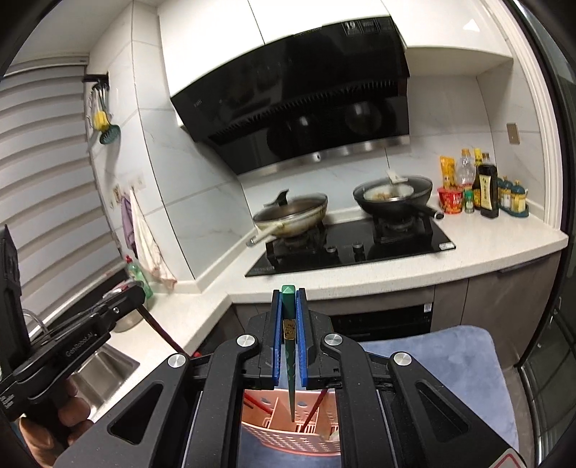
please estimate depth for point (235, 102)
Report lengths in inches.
27.6in.
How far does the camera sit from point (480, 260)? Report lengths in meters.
0.469m.
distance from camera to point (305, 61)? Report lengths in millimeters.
556mm.
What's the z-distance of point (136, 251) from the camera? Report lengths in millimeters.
766mm.
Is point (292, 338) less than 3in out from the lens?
No.
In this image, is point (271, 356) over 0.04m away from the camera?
Yes.
